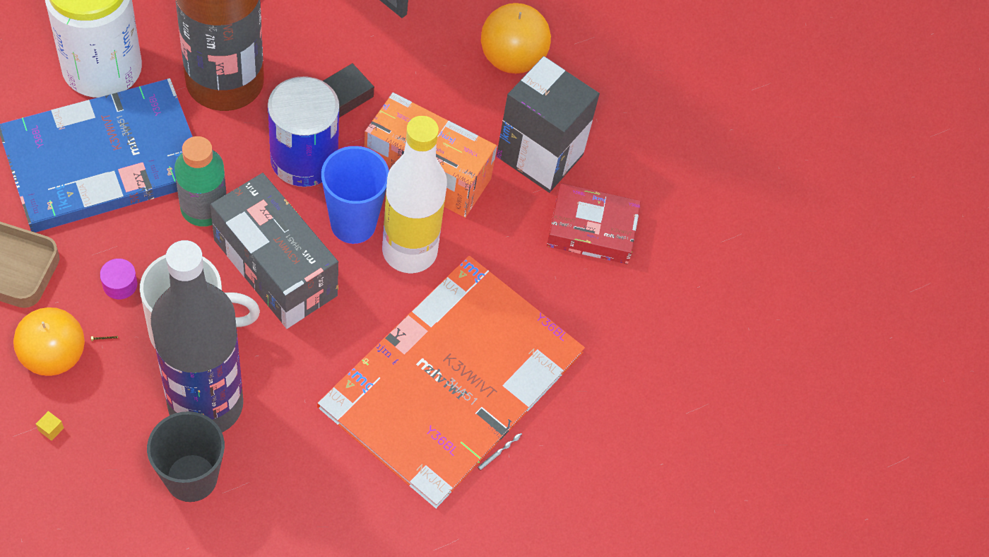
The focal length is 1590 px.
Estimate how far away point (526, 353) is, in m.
1.654
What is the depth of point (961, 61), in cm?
191.4
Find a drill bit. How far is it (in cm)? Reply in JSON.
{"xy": [498, 452], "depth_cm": 160.6}
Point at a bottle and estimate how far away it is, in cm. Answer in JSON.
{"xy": [199, 180], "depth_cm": 162.9}
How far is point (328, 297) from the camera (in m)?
1.664
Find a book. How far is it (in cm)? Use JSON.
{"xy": [96, 154], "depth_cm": 170.9}
